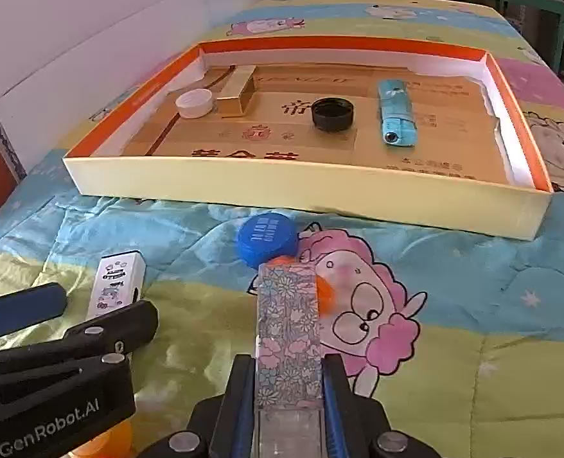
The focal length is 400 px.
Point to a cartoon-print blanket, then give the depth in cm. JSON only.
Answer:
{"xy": [519, 361], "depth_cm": 13.7}

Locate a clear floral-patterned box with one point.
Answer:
[288, 329]

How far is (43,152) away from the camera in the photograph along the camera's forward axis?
1.079 feet

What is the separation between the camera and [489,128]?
0.856ft

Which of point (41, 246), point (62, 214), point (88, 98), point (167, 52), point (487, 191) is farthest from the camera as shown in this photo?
point (167, 52)

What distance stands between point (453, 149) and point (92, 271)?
9.47 inches

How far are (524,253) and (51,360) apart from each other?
0.709 feet

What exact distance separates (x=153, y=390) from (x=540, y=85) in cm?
43.6

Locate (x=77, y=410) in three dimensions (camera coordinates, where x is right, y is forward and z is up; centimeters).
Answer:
(-5.6, 8.8, -4.8)

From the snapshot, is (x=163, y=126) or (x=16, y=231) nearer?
(x=16, y=231)

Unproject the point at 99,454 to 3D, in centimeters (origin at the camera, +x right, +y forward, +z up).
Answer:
(-6.8, 11.6, -8.1)

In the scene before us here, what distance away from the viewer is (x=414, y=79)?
0.34 metres

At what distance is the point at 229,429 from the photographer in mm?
78

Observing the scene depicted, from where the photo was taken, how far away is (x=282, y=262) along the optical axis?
18.0 cm

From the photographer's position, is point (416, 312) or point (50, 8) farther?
point (50, 8)

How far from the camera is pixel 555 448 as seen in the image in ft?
0.35

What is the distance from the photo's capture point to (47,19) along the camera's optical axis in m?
0.30

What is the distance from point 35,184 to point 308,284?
280 millimetres

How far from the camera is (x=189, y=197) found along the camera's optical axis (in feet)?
0.77
